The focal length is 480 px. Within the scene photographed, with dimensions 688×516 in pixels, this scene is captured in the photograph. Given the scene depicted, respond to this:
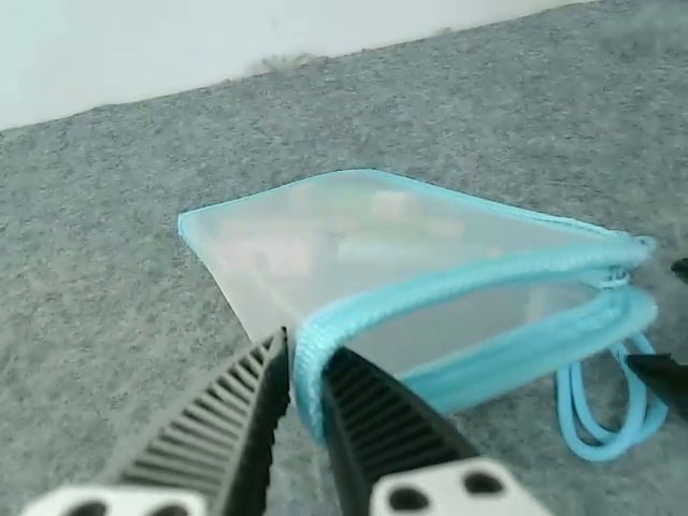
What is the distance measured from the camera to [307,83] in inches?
15.34

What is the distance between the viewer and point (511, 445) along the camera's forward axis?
200mm

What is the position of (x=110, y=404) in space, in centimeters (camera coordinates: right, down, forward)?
(-11.1, 6.9, 23.1)

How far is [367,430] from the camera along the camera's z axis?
0.092 metres

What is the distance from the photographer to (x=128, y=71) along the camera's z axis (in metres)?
0.387

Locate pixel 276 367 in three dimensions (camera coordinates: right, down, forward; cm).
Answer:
(-1.6, 2.6, 11.4)

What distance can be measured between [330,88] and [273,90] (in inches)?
1.82

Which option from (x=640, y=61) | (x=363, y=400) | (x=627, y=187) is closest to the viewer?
(x=363, y=400)

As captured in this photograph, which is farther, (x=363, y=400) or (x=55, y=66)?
(x=55, y=66)

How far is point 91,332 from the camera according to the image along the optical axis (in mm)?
258

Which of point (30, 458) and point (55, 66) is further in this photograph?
point (55, 66)

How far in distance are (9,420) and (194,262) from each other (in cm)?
11.6

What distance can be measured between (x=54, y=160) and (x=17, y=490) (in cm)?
24.0

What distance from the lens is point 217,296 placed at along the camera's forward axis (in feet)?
0.871

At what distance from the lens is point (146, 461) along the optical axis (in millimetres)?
81

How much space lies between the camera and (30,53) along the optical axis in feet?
1.189

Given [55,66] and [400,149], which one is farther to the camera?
[55,66]

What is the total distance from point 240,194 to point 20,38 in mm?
210

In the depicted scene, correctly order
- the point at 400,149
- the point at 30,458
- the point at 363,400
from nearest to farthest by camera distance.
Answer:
the point at 363,400
the point at 30,458
the point at 400,149

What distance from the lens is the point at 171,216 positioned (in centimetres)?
30.8

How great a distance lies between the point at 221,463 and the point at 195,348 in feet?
0.568

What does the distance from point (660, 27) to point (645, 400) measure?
0.320 m

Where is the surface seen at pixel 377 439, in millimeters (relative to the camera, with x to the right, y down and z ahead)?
(6, 33, 90)
